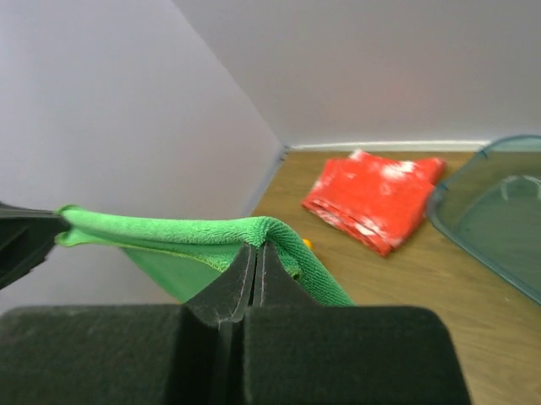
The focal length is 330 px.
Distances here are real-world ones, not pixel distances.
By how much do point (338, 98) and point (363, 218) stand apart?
1.077 ft

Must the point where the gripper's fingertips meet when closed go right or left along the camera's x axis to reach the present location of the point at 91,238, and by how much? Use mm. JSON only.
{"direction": "left", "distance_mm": 148}

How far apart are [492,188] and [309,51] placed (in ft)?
1.62

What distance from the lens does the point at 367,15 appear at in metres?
0.64

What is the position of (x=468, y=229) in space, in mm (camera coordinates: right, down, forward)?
(380, 48, 638)

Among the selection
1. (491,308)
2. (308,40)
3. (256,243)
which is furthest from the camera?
(308,40)

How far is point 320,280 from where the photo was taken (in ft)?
0.54

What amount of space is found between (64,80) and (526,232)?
94.2cm

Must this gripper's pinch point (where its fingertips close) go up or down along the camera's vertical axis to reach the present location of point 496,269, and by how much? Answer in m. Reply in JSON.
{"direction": "down", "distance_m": 0.081}

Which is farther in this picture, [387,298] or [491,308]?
[387,298]

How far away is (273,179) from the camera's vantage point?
1.08 metres

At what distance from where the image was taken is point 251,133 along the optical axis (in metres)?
1.07

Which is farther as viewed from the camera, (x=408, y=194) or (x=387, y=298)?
(x=408, y=194)

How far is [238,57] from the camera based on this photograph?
909 mm

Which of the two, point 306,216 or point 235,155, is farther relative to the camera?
point 235,155

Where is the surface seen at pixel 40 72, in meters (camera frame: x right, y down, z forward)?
(-0.464, -0.265, 0.656)

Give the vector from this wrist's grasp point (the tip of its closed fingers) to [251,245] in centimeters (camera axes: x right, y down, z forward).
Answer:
(-0.3, -0.2, -1.2)

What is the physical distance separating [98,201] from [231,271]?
760 mm

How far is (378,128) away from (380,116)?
0.05m

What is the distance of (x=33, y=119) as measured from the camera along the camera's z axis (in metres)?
0.65

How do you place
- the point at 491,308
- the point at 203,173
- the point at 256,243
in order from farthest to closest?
the point at 203,173, the point at 491,308, the point at 256,243

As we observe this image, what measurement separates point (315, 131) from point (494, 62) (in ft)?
1.65

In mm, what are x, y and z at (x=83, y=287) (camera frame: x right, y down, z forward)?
(-435, 191, 753)

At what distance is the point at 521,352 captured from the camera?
1.600ft

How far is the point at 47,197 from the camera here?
686 mm

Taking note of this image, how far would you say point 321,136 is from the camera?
102.0 cm

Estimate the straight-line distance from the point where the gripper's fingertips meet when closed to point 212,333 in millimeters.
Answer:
104
